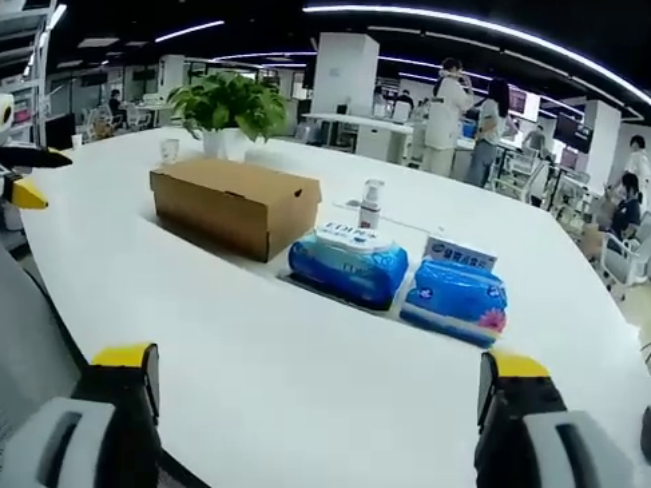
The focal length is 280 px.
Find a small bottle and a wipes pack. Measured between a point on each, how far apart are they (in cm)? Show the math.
Small bottle: pixel (369, 207), depth ≈ 42.2 cm
Wipes pack: pixel (349, 261), depth ≈ 34.1 cm
Difference across the image ≈ 7.9 cm
Depth difference = 42.2 - 34.1 = 8.1 cm
Straight-line distance = sqrt(difference across the image^2 + depth difference^2) = sqrt(7.9^2 + 8.1^2) = 11.3 cm
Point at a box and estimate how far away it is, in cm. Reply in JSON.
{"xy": [250, 207], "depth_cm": 38.1}
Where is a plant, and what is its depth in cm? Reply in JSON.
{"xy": [227, 100], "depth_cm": 74.0}
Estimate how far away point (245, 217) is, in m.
0.39
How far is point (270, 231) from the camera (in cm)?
39.1
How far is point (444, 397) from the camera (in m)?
0.21
